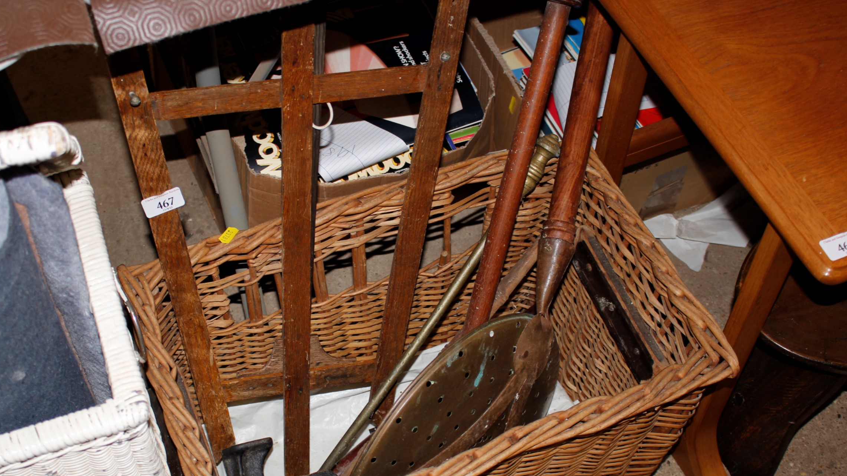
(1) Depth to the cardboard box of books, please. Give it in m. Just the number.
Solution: 1.24
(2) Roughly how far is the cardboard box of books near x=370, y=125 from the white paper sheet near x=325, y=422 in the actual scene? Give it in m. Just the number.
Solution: 0.41
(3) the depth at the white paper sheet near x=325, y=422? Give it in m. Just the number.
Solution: 1.26
